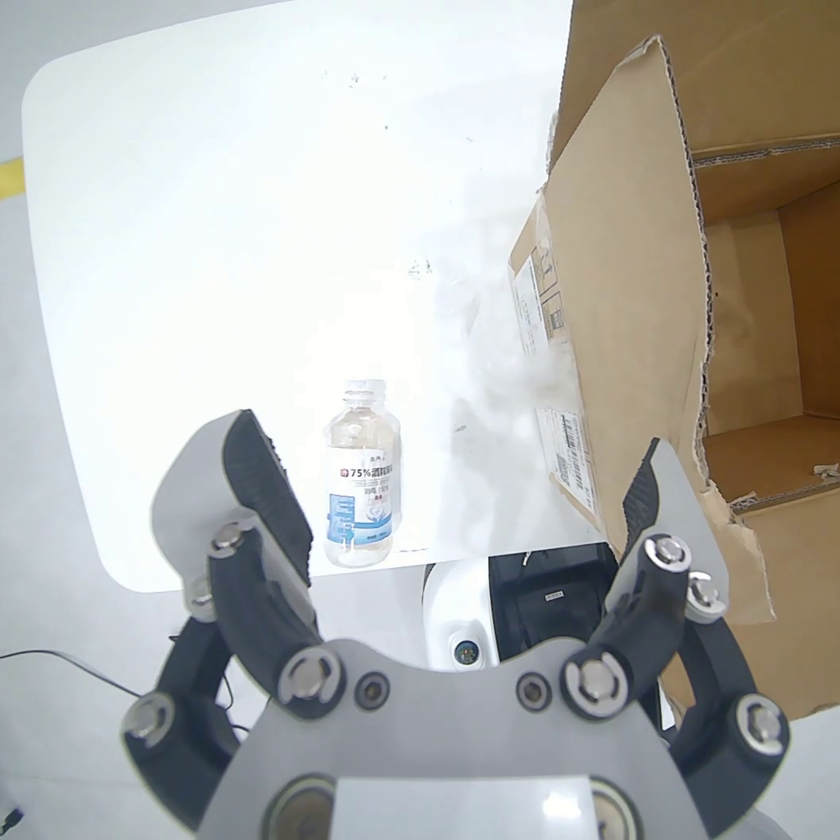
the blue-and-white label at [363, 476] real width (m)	0.057
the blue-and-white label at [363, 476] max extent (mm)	90
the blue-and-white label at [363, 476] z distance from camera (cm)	35.0
